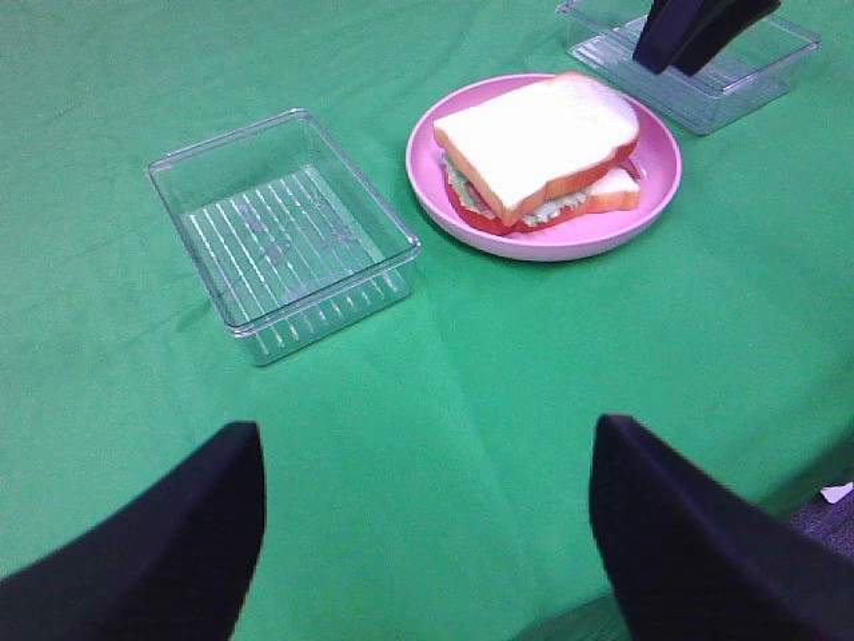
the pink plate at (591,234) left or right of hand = right
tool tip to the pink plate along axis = 368mm
